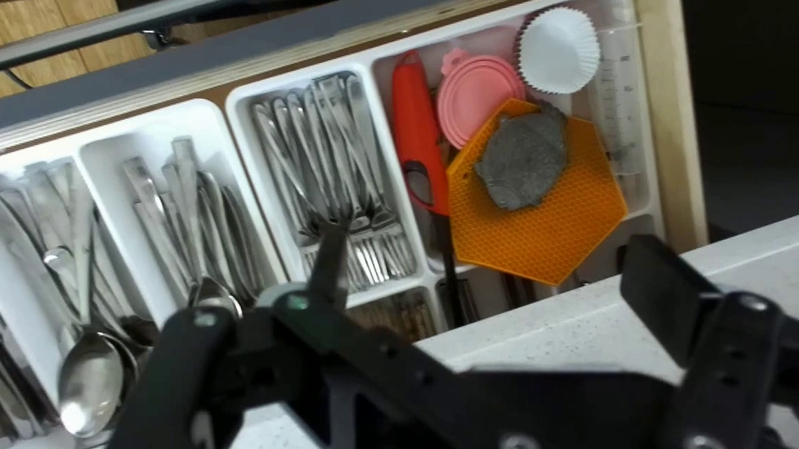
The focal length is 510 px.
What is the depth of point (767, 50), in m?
0.778
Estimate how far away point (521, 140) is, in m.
0.483
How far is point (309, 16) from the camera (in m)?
0.350
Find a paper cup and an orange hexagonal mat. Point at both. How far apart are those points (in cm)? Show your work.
Paper cup: at (559, 50), depth ≈ 45.4 cm
Orange hexagonal mat: at (530, 239), depth ≈ 49.4 cm
Offset across the image ≈ 17.0 cm
Depth offset = 49.4 − 45.4 = 4.0 cm
Distance = √(offset across the image² + depth offset²) = √(17.0² + 4.0²) = 17.5 cm
